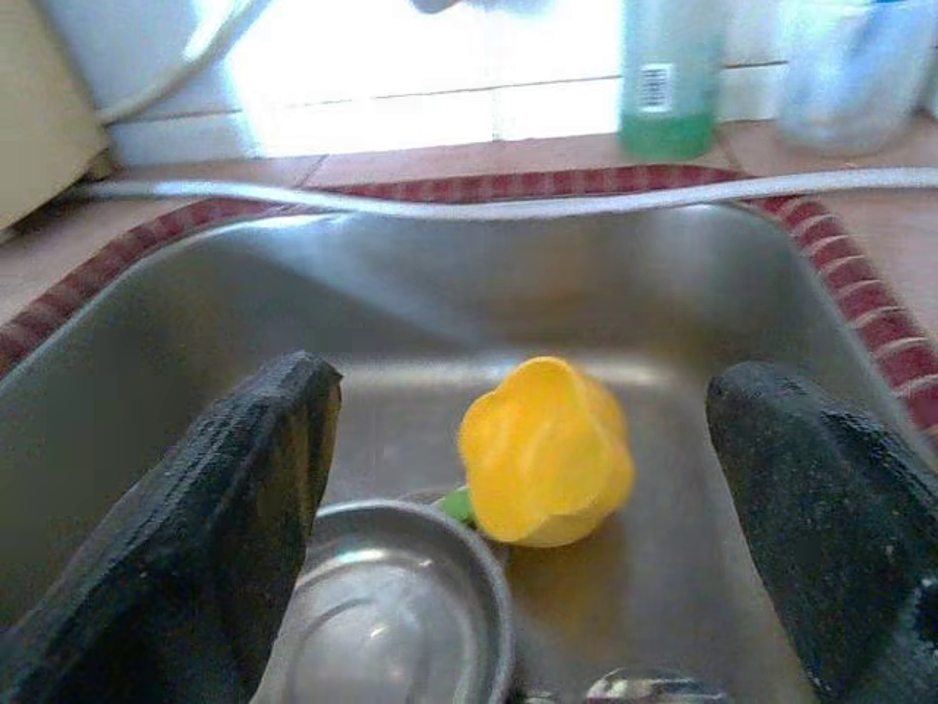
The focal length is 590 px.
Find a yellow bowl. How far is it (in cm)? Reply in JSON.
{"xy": [544, 451], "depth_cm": 32.2}
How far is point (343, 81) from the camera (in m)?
0.424
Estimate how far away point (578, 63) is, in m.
0.398
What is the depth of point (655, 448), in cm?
37.7
